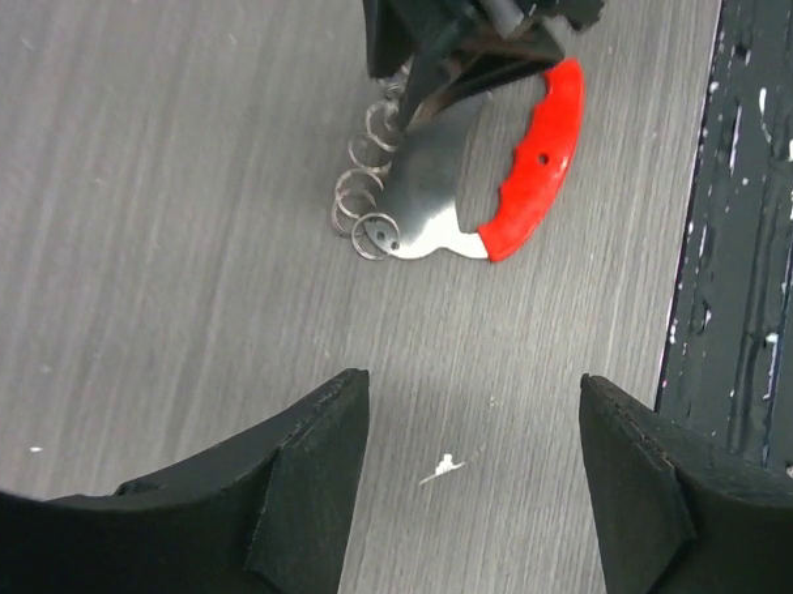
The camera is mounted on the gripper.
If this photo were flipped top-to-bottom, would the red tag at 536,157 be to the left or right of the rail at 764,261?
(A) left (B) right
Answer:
A
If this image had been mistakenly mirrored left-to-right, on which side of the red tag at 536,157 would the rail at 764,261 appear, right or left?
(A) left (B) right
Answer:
A
